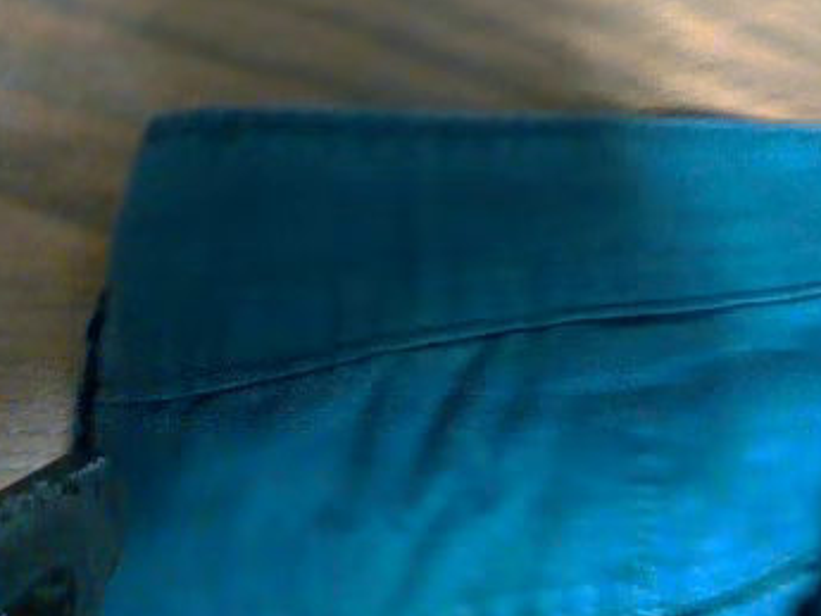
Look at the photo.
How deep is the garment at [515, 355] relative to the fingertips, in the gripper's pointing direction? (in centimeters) Roughly 5.0 cm
